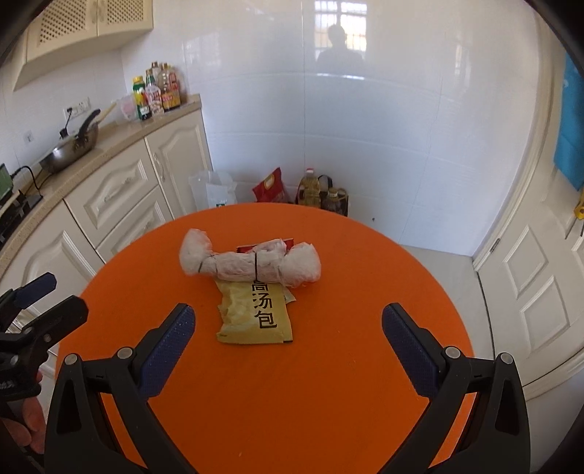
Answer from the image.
Width across the flat yellow packet near (255, 317), please. In inches, please. Reply in plain English.
A grasp on the flat yellow packet near (255, 317) requires a jaw opening of about 2.8 inches.

Say how far the oil bottle near (310, 190) is from the flat yellow packet near (255, 317). In inches, please. Reply in plain English.
The oil bottle near (310, 190) and the flat yellow packet near (255, 317) sit about 34.7 inches from each other.

